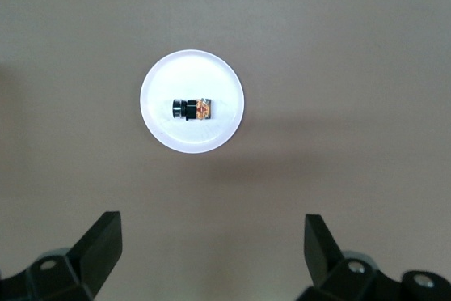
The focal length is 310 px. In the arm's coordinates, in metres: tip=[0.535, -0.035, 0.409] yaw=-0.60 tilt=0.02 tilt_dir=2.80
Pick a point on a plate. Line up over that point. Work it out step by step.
Plate: pixel (187, 74)
Where the gripper would land: (233, 113)
Offset right in the image ≈ -0.082 m
Offset up in the image ≈ 0.070 m
Image right, in the arm's axes = (cos(yaw), sin(yaw)) = (cos(-0.60), sin(-0.60)) = (0.825, -0.565)
Image up, in the arm's axes = (-sin(yaw), cos(yaw)) = (0.565, 0.825)
Move = offset right × image right + offset up × image up = -0.082 × (0.825, -0.565) + 0.070 × (0.565, 0.825) = (-0.028, 0.104) m
Goal = tip + move = (0.535, -0.035) + (-0.028, 0.104) = (0.507, 0.069) m
Length of the move = √((-0.028)² + 0.104²) = 0.108 m
Lined up before the move (within 0.02 m)? 0.108 ≥ 0.02, so no
